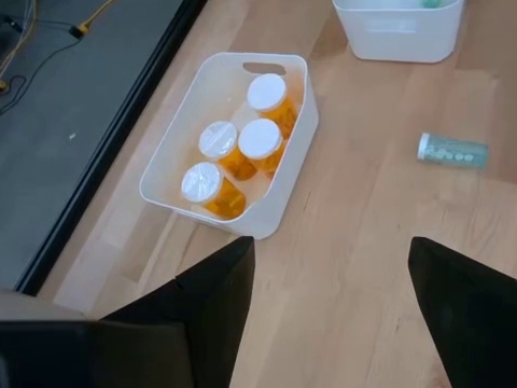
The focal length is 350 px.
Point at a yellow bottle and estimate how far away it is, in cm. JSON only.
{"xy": [269, 101], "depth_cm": 37.8}
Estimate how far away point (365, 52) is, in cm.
43.7
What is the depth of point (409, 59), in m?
0.42
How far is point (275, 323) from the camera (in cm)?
35.3
